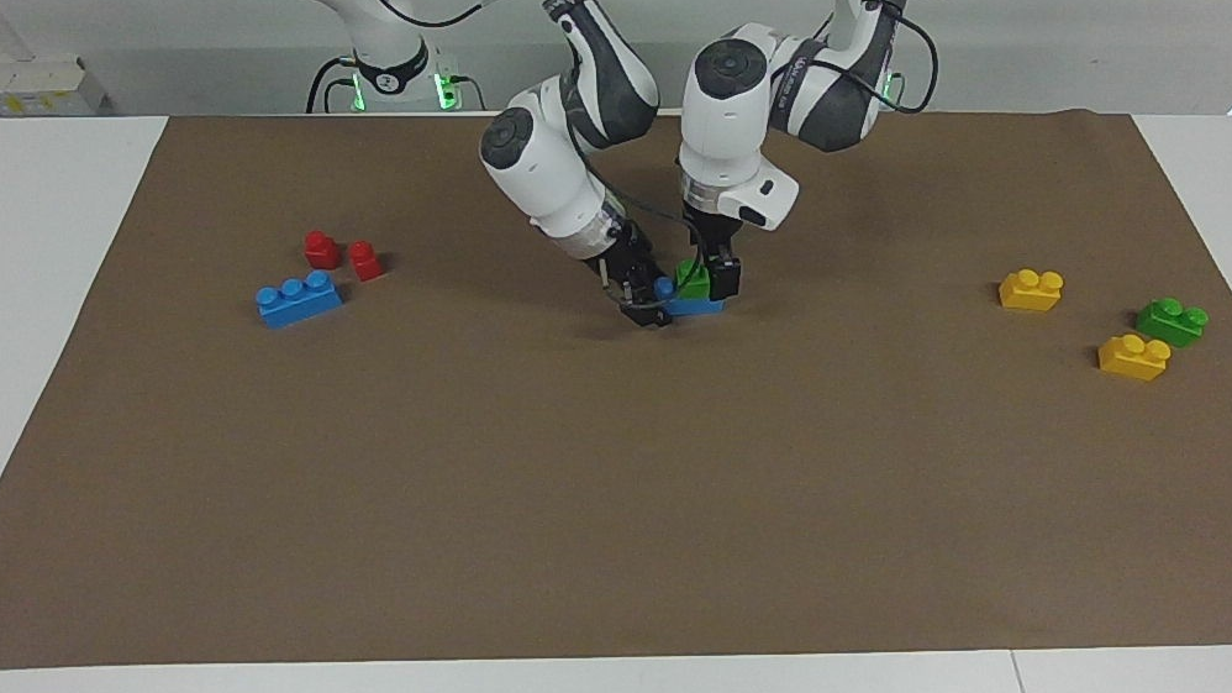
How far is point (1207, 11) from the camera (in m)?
1.909
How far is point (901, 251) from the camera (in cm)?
108.7
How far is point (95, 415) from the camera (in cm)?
92.2
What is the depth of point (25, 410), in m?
0.922
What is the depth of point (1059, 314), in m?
1.029
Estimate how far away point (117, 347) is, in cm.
97.2
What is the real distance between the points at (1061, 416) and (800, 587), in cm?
40.7
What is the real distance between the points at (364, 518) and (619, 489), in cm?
29.0
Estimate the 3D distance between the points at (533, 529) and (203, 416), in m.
0.435
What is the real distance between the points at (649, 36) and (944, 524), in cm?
138.4
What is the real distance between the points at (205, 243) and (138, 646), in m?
0.524
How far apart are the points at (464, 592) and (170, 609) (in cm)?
30.8
